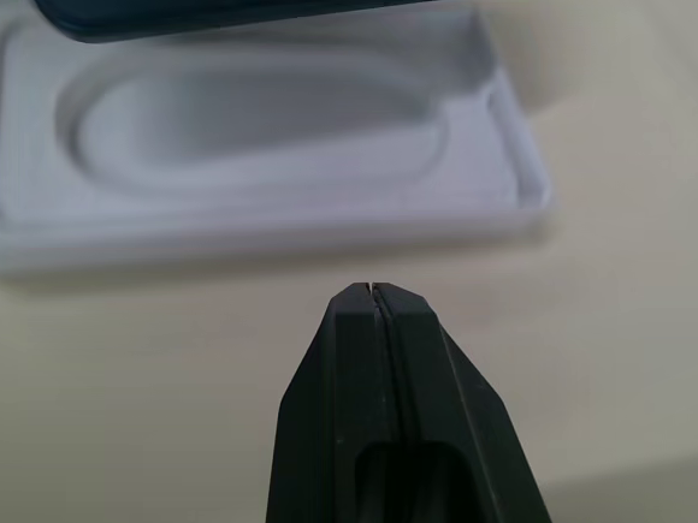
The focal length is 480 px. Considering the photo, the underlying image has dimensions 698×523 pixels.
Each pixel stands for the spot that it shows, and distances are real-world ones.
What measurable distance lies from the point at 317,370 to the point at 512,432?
0.028 m

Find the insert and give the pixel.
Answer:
(252, 135)

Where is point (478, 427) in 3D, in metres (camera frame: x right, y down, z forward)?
(0.017, 0.021, 0.061)

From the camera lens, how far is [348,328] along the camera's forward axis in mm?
74

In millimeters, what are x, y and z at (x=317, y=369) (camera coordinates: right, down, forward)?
(-5, 16, 69)

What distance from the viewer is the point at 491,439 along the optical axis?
2.39 inches

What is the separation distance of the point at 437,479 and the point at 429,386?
0.011 metres

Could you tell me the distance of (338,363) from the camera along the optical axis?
67 mm

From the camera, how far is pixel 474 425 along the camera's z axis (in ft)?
0.201

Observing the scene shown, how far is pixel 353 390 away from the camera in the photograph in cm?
6.3

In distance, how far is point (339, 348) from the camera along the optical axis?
0.229 feet

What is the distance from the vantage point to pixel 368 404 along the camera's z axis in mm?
61

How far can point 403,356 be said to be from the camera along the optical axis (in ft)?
0.221
